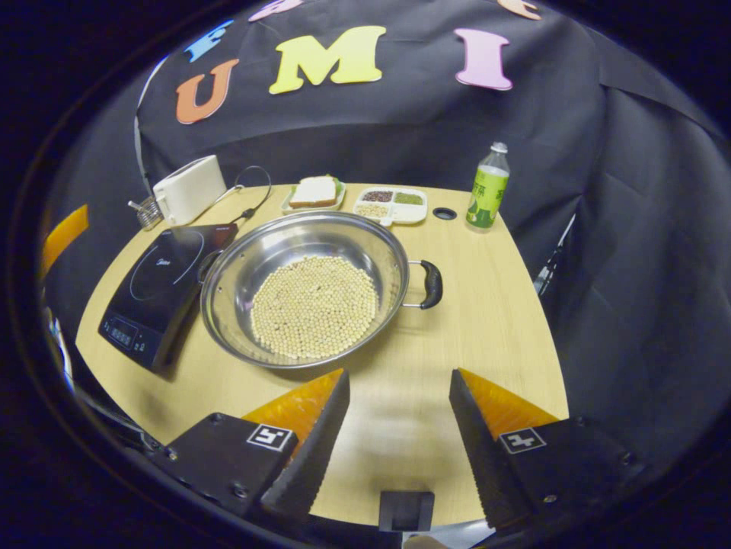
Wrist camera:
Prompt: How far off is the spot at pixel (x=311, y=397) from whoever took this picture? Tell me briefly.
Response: Close to 11 centimeters.

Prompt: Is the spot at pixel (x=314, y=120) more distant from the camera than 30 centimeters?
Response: Yes.

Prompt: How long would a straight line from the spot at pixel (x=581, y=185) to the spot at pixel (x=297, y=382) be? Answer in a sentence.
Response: They're about 103 centimeters apart.

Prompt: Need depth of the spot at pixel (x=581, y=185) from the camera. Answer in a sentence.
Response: I'd estimate 56 centimeters.

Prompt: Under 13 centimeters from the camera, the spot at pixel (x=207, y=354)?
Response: No.

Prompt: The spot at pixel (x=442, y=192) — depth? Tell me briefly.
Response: Looks like 62 centimeters.

